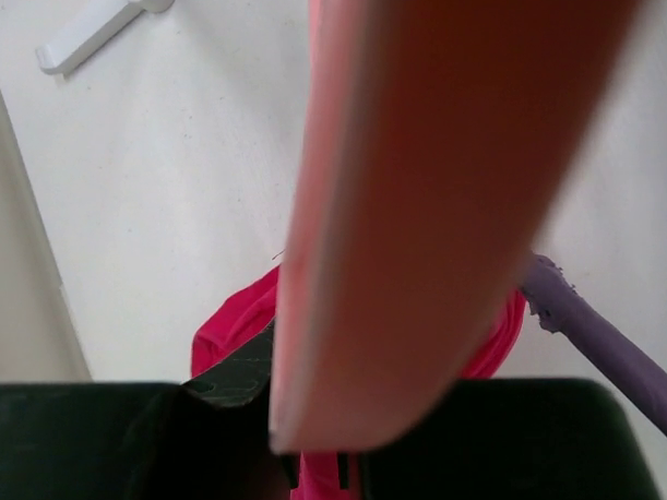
distance camera the surface at (211, 341)
Roughly is fine.
44 cm
distance camera the surface at (252, 134)
Roughly is fine.
41 cm
distance camera the surface at (158, 34)
Roughly is fine.
45 cm
distance camera the surface at (304, 48)
Roughly is fine.
38 cm
distance camera the surface at (608, 302)
Roughly is fine.
29 cm
